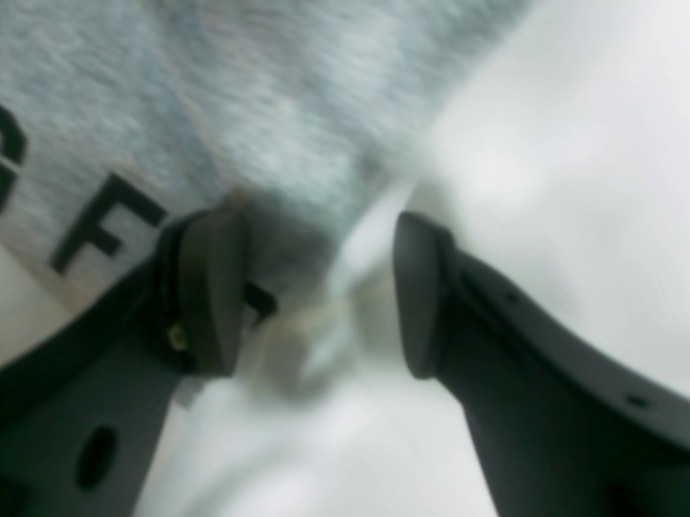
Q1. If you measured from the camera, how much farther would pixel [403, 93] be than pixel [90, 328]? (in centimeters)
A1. 5.0 centimetres.

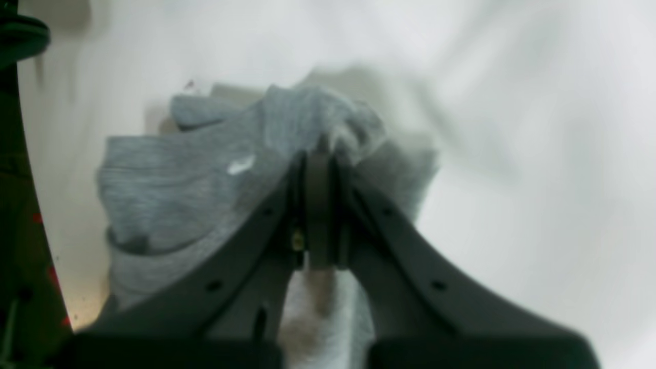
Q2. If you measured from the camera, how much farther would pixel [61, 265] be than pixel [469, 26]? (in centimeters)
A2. 10.8 centimetres.

